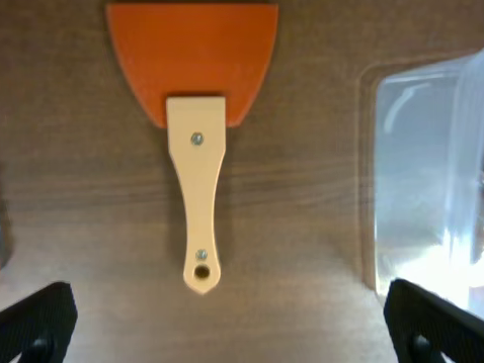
Up or down, and how much, to bring the fingers in line with the orange-bladed scraper in the wrist camera picture? In m, please.
Answer:
up: 0.058
What about the container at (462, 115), within 0.1 m of the jaw tips? (Y/N)
Answer:
N.
Is the orange-bladed scraper right of the gripper or left of it?
Answer:
left
how far forward must the claw go to be level with the orange-bladed scraper
In m, please. Leave out the unit.
Answer:
0.134
